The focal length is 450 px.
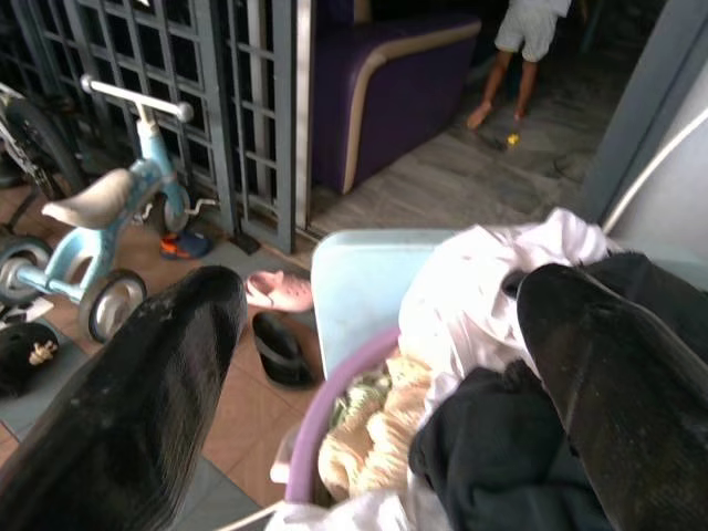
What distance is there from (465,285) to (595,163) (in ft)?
1.757

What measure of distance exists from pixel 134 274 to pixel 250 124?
46.0cm

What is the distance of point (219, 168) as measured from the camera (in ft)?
3.835

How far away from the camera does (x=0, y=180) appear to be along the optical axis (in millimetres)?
1311

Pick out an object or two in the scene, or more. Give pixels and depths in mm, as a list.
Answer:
- purple basin (331,420): 306 mm

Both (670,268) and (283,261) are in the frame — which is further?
(283,261)

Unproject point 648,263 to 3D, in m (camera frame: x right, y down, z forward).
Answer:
(0.197, -0.002, 0.302)

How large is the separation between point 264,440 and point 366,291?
2.110 ft

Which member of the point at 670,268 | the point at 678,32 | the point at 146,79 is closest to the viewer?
the point at 670,268

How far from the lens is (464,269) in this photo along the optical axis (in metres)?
0.344

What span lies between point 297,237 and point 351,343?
3.055 feet

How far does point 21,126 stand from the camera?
44.81 inches

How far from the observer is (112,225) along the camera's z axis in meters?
1.029

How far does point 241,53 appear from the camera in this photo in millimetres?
1040

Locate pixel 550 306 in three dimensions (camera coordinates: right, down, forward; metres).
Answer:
(0.038, 0.008, 0.088)

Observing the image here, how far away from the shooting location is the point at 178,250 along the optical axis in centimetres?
119.8

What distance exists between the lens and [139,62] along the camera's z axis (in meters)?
1.159
